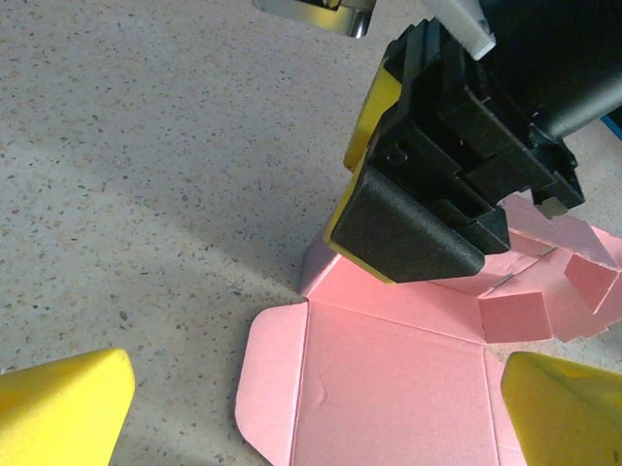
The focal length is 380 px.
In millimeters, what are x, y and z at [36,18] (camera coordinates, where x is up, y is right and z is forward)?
(158, -203, 278)

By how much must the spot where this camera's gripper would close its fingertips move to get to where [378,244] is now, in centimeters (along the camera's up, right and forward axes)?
(3.0, 2.4, 4.7)

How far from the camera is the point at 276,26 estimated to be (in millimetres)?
385

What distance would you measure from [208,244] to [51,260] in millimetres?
85

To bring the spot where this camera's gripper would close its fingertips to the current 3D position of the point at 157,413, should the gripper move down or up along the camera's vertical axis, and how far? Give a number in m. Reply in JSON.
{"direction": "down", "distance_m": 0.057}

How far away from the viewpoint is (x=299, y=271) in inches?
10.18

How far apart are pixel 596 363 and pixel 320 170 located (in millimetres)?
289

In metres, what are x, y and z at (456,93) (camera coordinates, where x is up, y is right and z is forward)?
(0.036, 0.038, 0.097)

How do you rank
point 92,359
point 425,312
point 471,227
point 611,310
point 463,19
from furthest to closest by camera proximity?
point 425,312
point 611,310
point 471,227
point 463,19
point 92,359

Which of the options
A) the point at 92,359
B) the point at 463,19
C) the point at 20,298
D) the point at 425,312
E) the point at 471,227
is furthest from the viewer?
the point at 425,312

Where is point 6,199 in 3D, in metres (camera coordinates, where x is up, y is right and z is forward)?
(0.019, -0.171, 0.210)

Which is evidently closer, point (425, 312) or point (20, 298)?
point (20, 298)

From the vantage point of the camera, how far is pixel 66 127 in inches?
9.64

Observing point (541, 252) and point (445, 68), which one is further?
point (541, 252)

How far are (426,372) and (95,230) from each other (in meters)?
0.229

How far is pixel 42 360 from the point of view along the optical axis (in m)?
0.182

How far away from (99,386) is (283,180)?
0.223m

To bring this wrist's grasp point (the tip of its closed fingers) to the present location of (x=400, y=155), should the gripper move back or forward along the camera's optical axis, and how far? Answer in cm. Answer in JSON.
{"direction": "forward", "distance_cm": 2.1}

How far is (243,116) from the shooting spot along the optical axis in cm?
30.7

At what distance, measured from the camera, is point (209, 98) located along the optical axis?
30.3cm

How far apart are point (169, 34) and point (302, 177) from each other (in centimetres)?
17.2

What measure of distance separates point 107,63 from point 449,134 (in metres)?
0.275

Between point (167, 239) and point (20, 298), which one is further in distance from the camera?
point (167, 239)

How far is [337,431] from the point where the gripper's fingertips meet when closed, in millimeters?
149

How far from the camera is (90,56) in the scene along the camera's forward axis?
0.279 meters

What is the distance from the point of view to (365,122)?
196mm

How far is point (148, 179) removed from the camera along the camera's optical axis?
0.817ft
